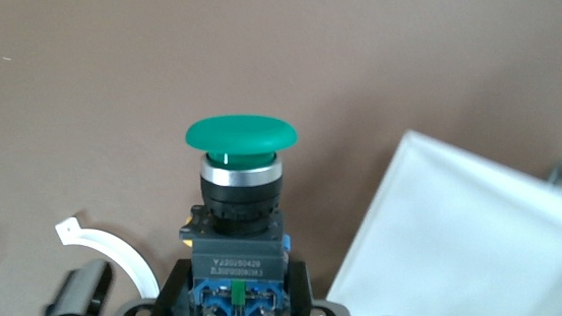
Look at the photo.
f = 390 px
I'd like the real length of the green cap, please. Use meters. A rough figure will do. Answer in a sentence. The estimate for the length of the green cap is 0.04 m.
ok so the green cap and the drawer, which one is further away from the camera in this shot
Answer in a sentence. Of the green cap and the drawer, the more distant from the viewpoint is the drawer.
